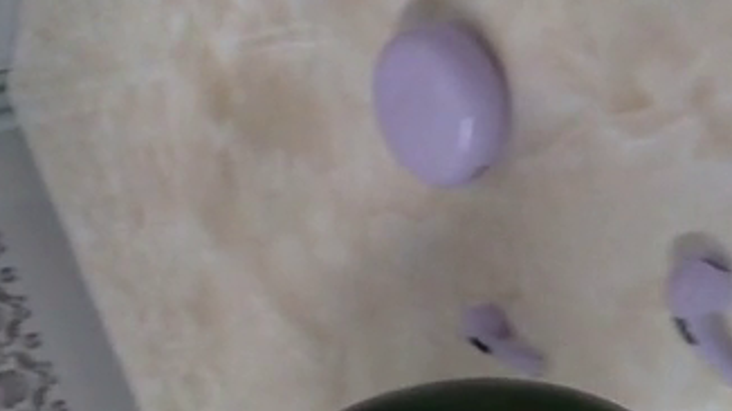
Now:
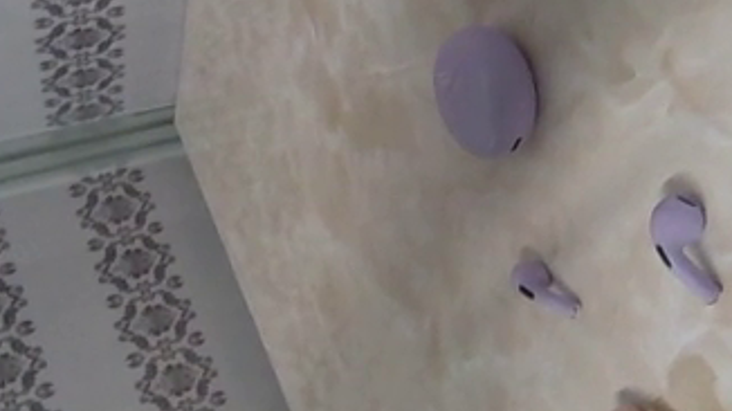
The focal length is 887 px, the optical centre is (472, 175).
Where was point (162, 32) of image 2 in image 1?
out of view
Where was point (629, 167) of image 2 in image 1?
[631, 212]
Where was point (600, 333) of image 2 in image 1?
hidden
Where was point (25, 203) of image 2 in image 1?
out of view
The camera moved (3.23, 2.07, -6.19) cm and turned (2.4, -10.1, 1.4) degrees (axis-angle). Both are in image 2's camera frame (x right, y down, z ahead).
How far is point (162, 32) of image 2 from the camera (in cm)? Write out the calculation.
Same point in image 1: out of view, so can't triangulate
Depth by eye ~ 77.8 cm
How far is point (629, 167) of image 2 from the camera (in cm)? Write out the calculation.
Same point in image 1: (631, 212)
Lens distortion: small
With the camera's turn undone = (631, 212) rotated by (-2.4, 10.1, -1.4) degrees = (802, 246)
Shift in x = 802 - 629 = 173 px
Pixels from centre = 802 - 472 = 330 px
Depth = (focal length * move right - pixels from centre * move ahead) / shift = (887 * 3.23 - 330 * (-6.19)) / 173 = (2865.01 - (-2042.7)) / 173 = 4907.71 / 173 = 28.4 cm
